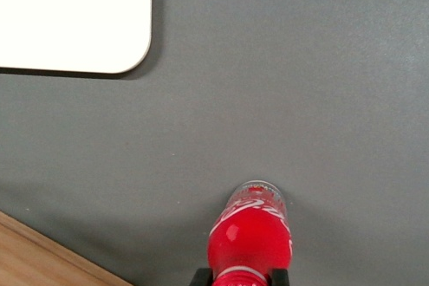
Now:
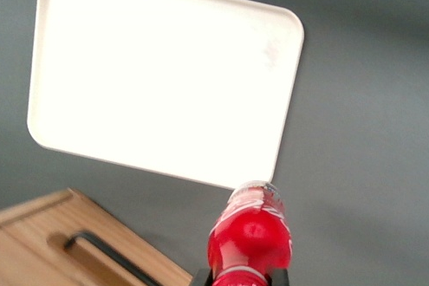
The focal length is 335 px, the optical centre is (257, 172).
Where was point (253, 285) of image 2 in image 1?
moved
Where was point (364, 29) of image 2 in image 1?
out of view
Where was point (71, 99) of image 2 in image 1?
out of view
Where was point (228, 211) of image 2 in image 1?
moved
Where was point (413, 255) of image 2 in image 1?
[422, 140]
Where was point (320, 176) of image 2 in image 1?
[234, 24]
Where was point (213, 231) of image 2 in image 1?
moved
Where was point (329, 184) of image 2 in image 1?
[253, 36]
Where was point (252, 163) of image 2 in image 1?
[116, 20]
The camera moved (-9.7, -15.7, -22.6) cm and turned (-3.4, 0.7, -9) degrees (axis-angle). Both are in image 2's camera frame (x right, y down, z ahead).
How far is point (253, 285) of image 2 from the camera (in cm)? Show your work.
Match in image 1: it moved, so can't triangulate
Estimated depth ≈ 12.9 cm
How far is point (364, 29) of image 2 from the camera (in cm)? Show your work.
Match in image 1: out of view, so can't triangulate
Estimated depth ≈ 47.0 cm
